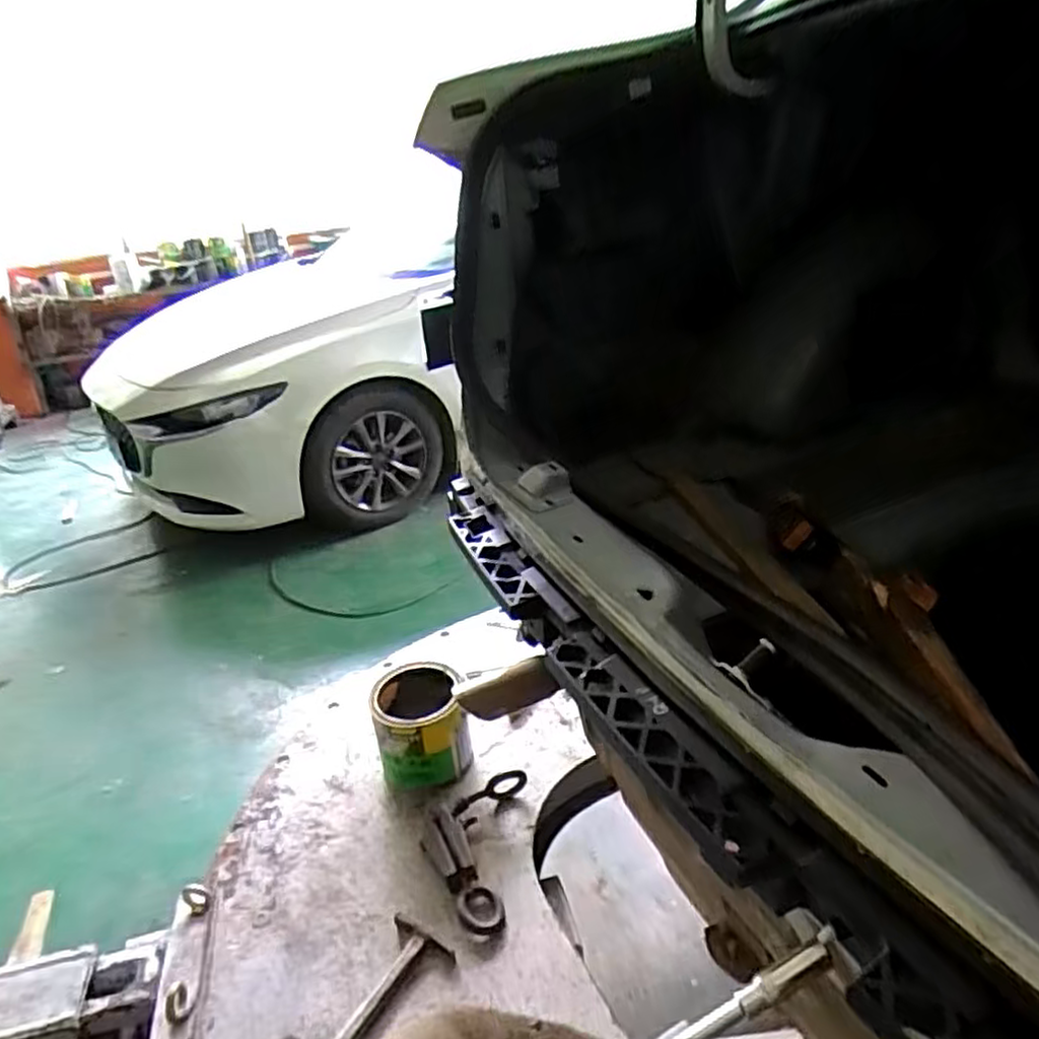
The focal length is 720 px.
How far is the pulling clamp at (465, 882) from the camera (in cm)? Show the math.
Endpoints: (431, 811), (494, 938)
Real size ≈ 20.6 cm
Size in the image = √((494 − 431)² + (938 − 811)²) = 142 px
Depth = focal length × real size / size in the image = 720 × 20.6 / 142 = 104.5 cm
